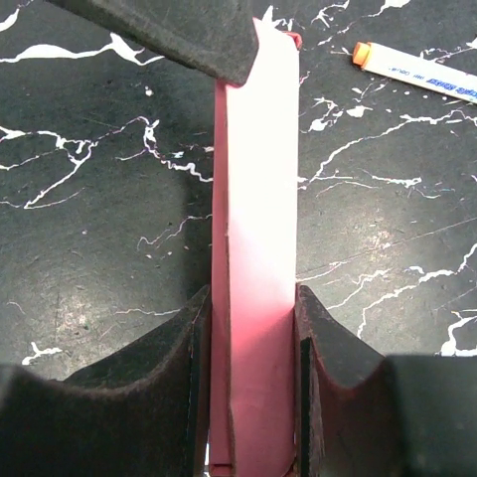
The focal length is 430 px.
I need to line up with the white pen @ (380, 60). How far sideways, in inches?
For the white pen @ (380, 60): 2.4 in right.
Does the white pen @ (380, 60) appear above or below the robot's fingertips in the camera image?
In the camera image, the white pen @ (380, 60) is above the robot's fingertips.
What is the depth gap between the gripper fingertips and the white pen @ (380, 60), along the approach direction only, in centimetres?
12.2 cm in the pointing direction.
